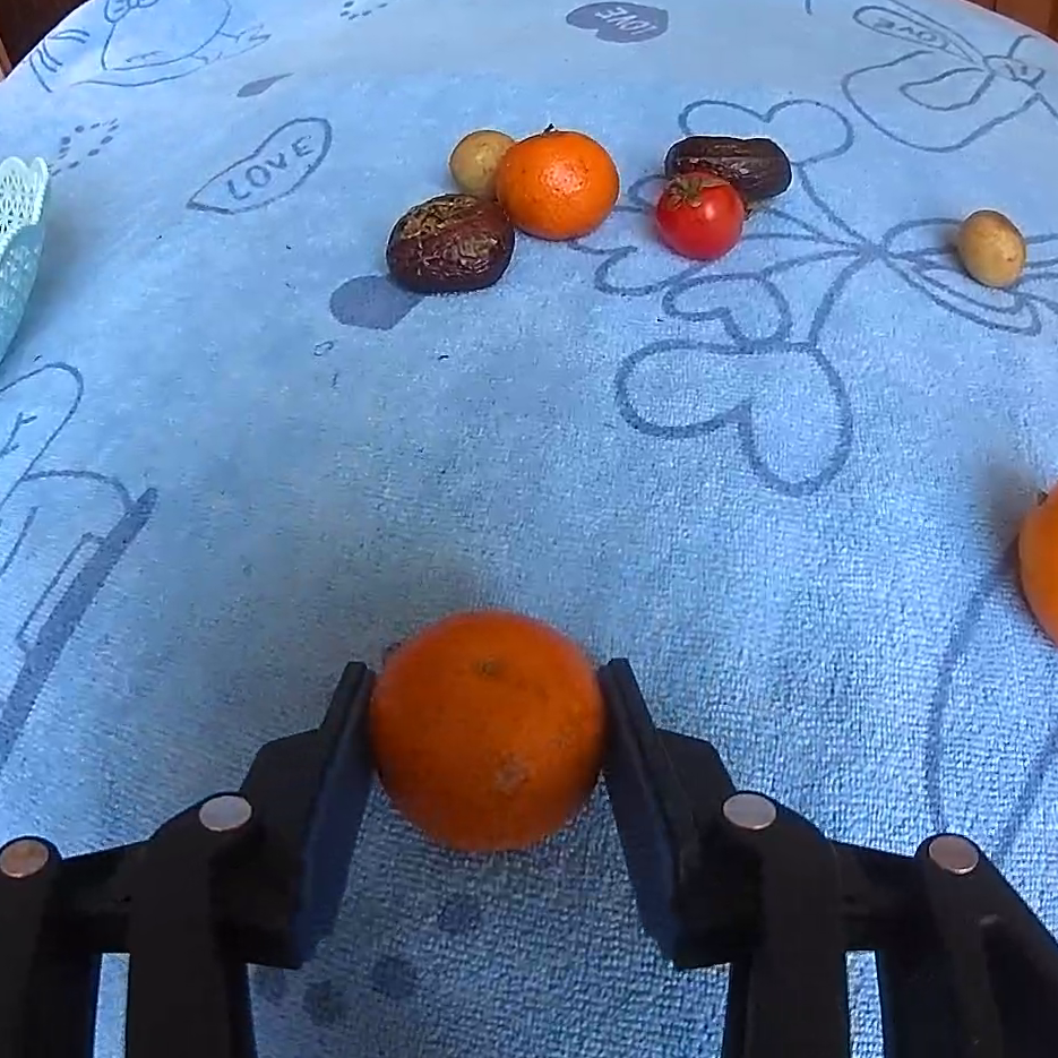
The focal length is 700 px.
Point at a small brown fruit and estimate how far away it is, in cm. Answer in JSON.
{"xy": [992, 254], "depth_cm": 17.0}
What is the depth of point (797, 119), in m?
0.246
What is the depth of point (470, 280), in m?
0.197
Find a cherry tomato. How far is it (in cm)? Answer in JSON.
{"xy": [697, 207], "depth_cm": 18.4}
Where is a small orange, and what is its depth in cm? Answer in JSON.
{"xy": [483, 713], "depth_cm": 9.7}
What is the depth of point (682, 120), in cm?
25.2
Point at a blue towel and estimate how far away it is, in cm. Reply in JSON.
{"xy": [232, 463], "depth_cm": 17.6}
